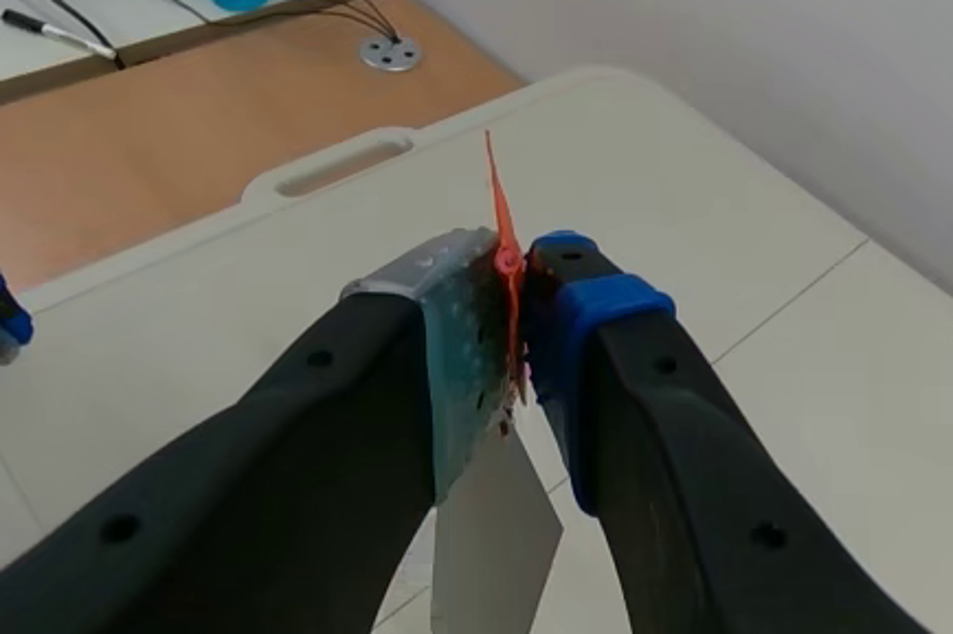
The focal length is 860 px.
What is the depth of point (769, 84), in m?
0.798
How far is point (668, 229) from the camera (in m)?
0.600
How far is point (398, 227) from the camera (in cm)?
55.5
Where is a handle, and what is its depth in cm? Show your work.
Pixel: (365, 150)
Endpoints: (242, 200), (416, 131)
Apparent size = √((416 − 242)² + (200 − 131)²) = 187 px
Real size ≈ 13.1 cm
Depth = focal length × real size ÷ apparent size = 860 × 13.1 ÷ 187 = 60.2 cm
